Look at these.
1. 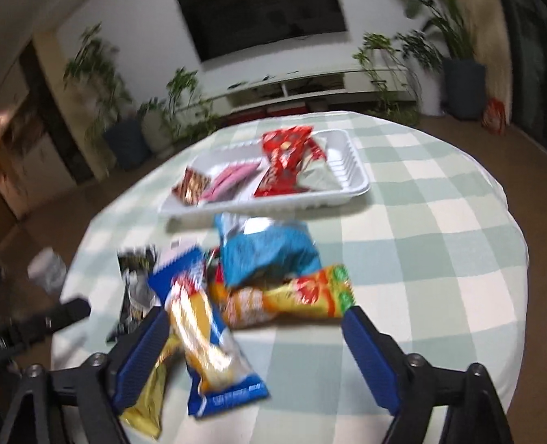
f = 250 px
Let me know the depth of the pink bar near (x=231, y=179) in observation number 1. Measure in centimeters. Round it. By my estimate, the pink bar near (x=231, y=179) in observation number 1 is 35cm from the camera.
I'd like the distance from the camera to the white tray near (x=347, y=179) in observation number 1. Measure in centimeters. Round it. Looking through the camera, the white tray near (x=347, y=179) in observation number 1 is about 32cm away.
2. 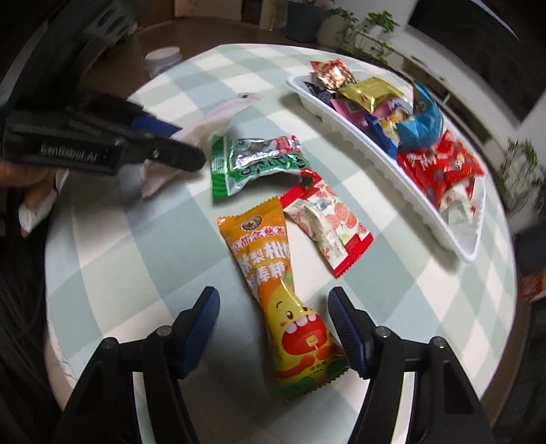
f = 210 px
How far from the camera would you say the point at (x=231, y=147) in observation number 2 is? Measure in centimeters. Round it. The photo places the point at (x=231, y=147) in observation number 2 at a depth of 15cm.
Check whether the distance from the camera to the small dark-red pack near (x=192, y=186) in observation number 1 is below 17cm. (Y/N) N.
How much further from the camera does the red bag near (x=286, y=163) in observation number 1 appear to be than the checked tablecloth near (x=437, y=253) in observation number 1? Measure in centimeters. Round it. The distance from the camera to the red bag near (x=286, y=163) in observation number 1 minus the distance to the checked tablecloth near (x=437, y=253) in observation number 1 comes out to 11cm.
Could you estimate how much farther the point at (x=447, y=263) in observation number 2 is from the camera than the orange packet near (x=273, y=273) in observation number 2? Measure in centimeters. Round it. The point at (x=447, y=263) in observation number 2 is more remote from the camera than the orange packet near (x=273, y=273) in observation number 2 by 5cm.
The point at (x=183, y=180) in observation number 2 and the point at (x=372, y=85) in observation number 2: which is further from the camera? Between the point at (x=183, y=180) in observation number 2 and the point at (x=372, y=85) in observation number 2, the one lying at greater depth is the point at (x=372, y=85) in observation number 2.
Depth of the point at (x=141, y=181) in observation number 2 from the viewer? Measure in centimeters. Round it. The depth of the point at (x=141, y=181) in observation number 2 is 15cm.
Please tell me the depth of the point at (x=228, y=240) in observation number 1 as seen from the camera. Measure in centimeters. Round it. From the lens, the point at (x=228, y=240) in observation number 1 is about 21cm away.
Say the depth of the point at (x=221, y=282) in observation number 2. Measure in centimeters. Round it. The point at (x=221, y=282) in observation number 2 sits 13cm from the camera.
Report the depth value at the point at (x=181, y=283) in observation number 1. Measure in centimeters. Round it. The distance from the camera to the point at (x=181, y=283) in observation number 1 is 18cm.
